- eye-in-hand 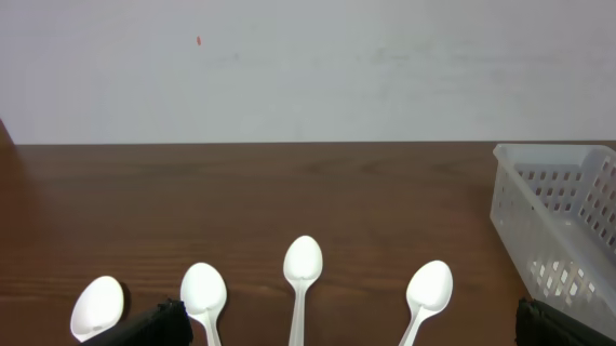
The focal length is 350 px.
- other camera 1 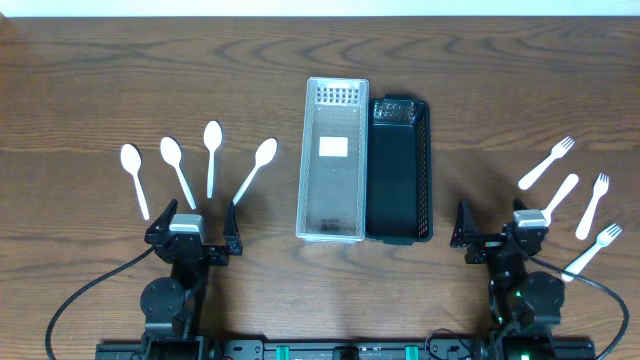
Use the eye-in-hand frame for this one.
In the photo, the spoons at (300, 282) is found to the left of the gripper.
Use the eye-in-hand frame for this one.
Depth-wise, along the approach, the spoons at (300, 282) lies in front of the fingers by 18.3 centimetres.
